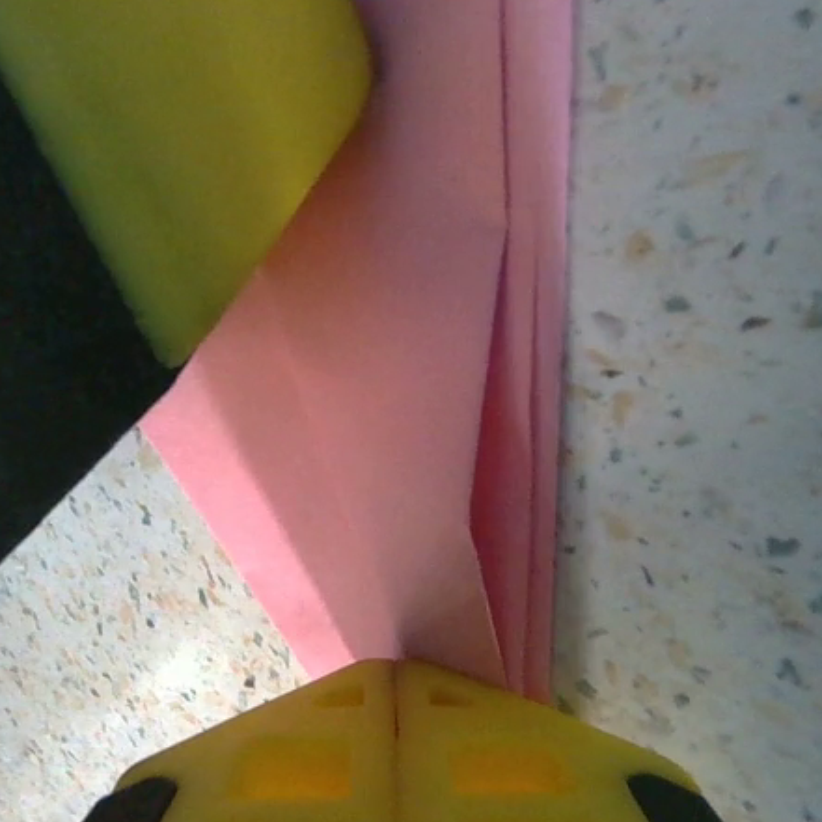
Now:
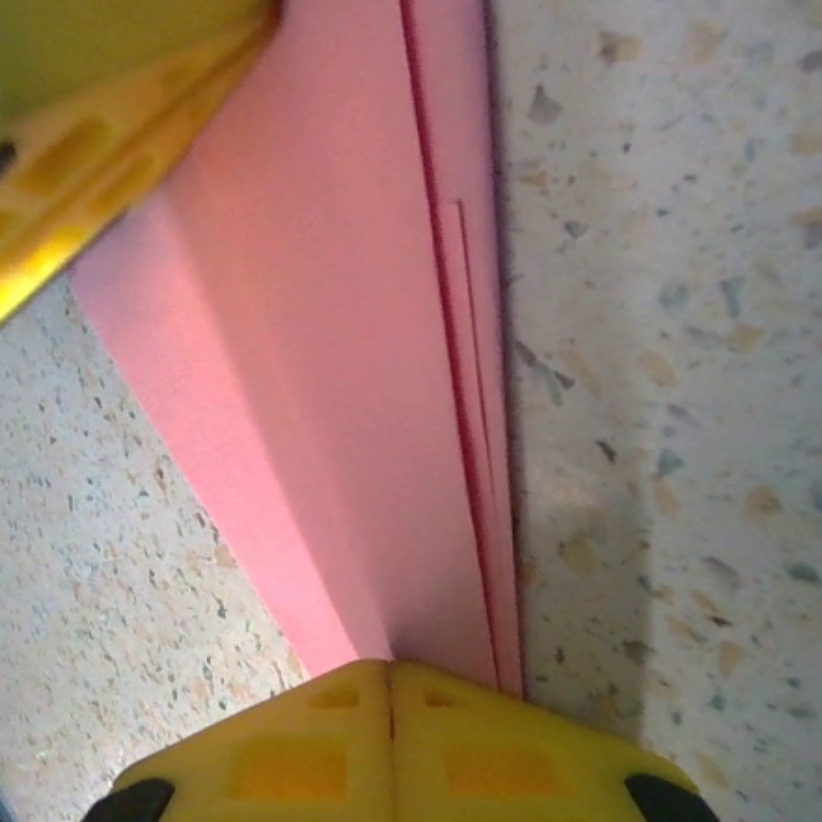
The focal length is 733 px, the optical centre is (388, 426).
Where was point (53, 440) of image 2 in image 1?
out of view
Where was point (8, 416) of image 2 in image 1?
out of view
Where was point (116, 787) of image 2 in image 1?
on the gripper
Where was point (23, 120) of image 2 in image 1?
moved
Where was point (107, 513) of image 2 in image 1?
hidden
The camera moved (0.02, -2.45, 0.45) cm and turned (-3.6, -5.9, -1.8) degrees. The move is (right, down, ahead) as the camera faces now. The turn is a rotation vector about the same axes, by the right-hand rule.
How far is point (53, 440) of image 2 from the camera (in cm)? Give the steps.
Same point in image 1: out of view, so can't triangulate
Estimated depth ~ 15.7 cm
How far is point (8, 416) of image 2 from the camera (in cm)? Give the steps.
Same point in image 1: out of view, so can't triangulate
Estimated depth ~ 17.4 cm
